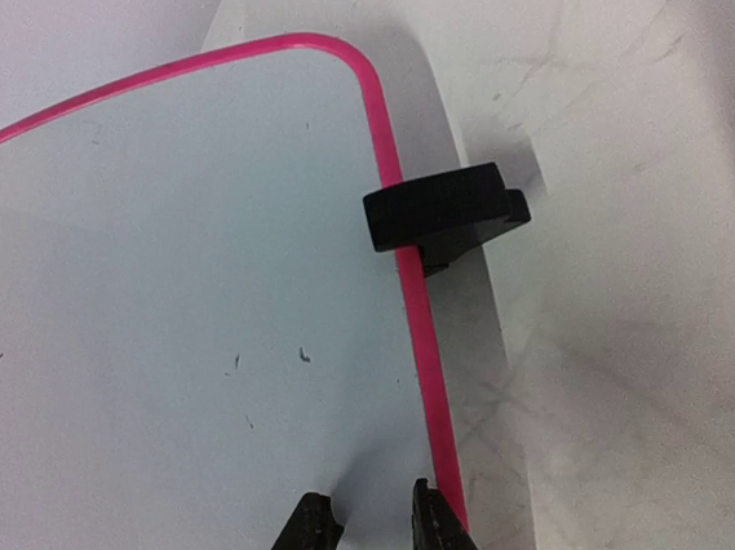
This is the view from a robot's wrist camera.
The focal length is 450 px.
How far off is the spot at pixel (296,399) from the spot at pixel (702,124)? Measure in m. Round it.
Around 0.11 metres.
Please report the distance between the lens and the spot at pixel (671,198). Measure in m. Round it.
Around 0.07 metres.
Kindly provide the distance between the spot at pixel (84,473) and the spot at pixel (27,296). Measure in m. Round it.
Around 0.06 metres.
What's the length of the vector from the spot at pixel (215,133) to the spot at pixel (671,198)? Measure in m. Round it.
Around 0.12 metres.
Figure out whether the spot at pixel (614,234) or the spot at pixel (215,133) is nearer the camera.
The spot at pixel (614,234).
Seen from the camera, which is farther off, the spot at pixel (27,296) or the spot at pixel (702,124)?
The spot at pixel (27,296).
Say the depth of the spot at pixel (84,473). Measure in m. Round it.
Around 0.10 metres.
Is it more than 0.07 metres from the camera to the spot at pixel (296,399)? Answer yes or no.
Yes.
